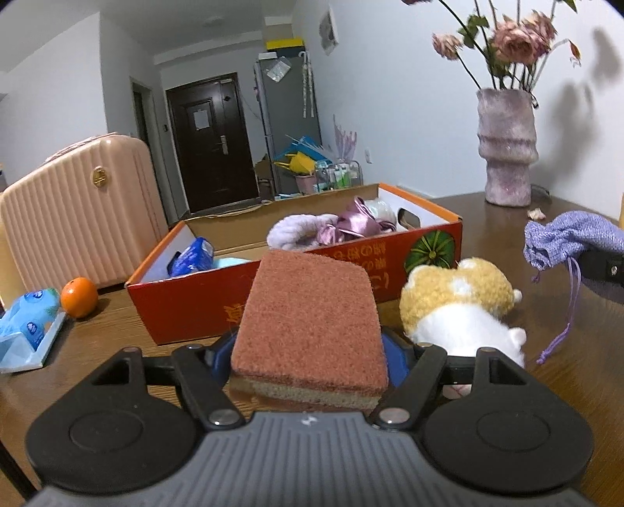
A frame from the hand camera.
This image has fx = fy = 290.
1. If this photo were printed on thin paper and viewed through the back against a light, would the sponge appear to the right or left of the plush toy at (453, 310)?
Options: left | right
right
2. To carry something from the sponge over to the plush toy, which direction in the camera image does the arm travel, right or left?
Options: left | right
right
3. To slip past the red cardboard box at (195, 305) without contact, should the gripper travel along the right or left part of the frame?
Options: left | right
right
